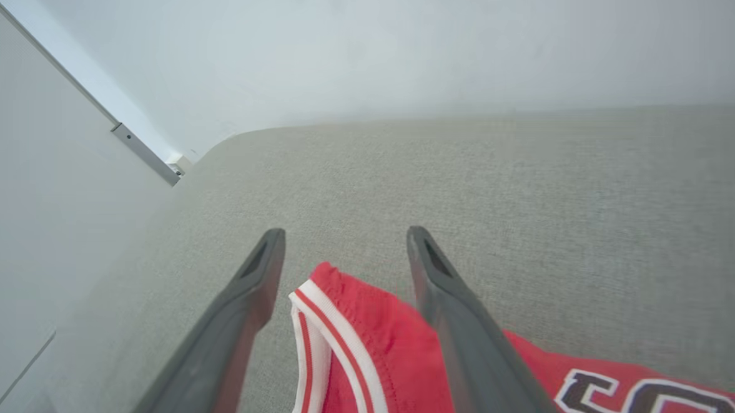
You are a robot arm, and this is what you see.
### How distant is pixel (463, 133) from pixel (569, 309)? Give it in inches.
8.4in

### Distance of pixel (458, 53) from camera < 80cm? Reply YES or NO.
YES

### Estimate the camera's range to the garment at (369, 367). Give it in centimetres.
15.7cm

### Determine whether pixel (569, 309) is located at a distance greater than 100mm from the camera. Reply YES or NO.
YES

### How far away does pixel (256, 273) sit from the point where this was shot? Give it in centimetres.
8.4cm

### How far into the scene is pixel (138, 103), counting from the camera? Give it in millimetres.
926mm

